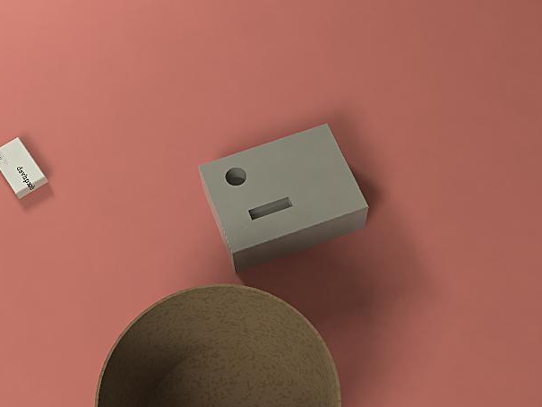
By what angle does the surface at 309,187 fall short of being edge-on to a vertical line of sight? around 90 degrees
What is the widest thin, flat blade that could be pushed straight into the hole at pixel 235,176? around 2 centimetres
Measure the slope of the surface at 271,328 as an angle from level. around 81 degrees
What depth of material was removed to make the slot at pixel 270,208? around 1 centimetre
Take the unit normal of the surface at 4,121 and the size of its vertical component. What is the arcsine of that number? around 90 degrees
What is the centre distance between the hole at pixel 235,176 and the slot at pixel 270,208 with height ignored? around 4 centimetres
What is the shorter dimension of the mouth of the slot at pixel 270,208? around 1 centimetre
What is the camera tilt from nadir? around 28 degrees
